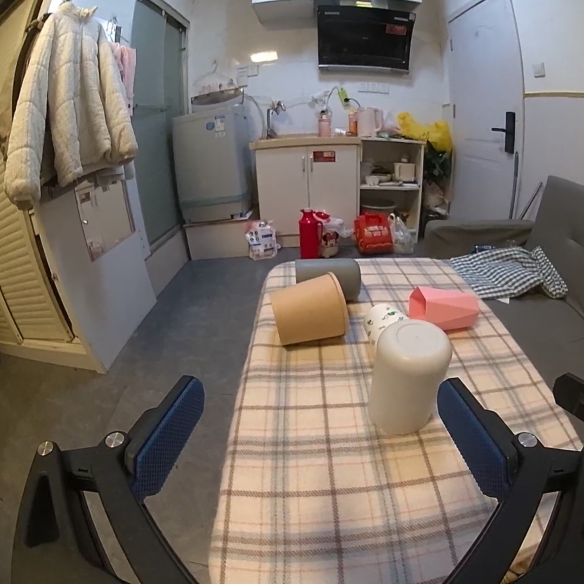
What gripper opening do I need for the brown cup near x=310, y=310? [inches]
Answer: Approximately 3.5in
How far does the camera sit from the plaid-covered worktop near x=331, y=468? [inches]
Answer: Approximately 9.2in
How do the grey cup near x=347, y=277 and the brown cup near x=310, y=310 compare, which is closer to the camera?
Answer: The brown cup
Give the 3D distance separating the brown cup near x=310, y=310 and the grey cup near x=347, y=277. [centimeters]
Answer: Approximately 12.1cm
